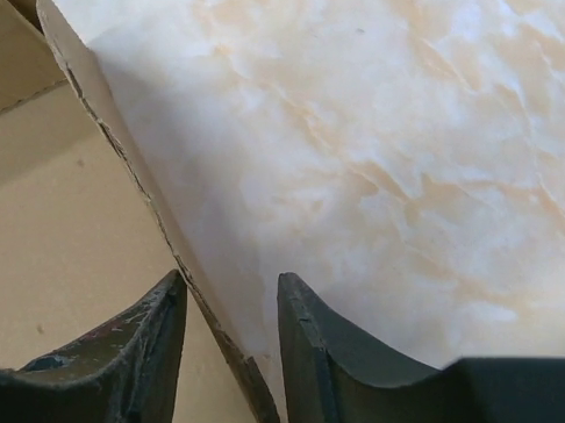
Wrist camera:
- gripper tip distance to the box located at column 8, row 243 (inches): 3.9
